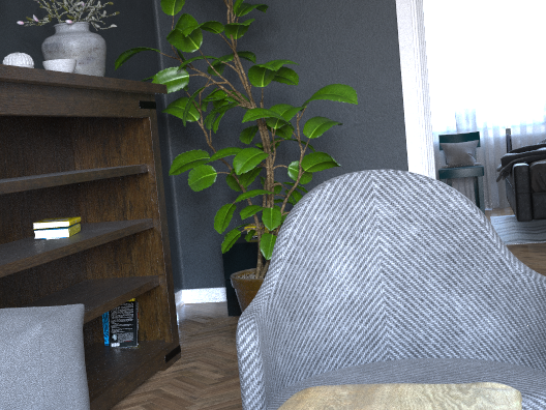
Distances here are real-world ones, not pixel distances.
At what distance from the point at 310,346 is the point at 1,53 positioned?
211 cm

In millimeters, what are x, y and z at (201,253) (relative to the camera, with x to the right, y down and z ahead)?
(-418, 280, 5316)

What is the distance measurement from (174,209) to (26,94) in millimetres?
2609

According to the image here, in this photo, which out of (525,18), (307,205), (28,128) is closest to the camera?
(307,205)

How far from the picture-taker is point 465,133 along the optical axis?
9.31 m

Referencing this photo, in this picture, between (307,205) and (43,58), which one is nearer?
(307,205)

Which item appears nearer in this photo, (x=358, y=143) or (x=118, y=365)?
(x=118, y=365)

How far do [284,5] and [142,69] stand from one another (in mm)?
864

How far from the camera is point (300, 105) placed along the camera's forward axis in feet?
16.8

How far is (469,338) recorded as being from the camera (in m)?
1.92

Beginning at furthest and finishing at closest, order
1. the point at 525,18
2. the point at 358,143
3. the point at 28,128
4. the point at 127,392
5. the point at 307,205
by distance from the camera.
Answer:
the point at 525,18
the point at 358,143
the point at 28,128
the point at 127,392
the point at 307,205

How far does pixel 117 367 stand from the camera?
3.49 m

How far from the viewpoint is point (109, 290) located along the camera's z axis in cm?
358

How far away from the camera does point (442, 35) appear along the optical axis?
30.6 feet

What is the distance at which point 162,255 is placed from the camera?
3.83 m

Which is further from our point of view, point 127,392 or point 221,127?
point 221,127

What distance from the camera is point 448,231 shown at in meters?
1.93

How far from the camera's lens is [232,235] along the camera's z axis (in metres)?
4.08

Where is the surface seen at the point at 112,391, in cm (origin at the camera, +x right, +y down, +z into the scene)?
(-56, 65, 319)

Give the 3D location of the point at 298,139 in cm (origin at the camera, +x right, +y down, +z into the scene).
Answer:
(11, -29, 400)

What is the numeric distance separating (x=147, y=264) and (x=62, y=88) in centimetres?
112

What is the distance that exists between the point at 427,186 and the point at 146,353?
2013 millimetres

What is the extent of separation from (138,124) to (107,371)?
1.05 meters
